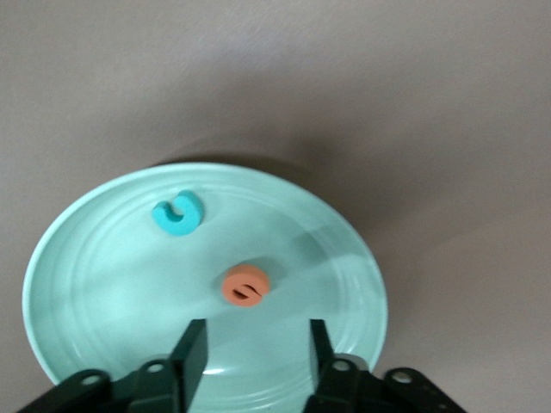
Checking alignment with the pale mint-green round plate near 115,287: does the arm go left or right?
Left

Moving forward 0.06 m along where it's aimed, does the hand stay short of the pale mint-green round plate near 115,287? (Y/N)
N

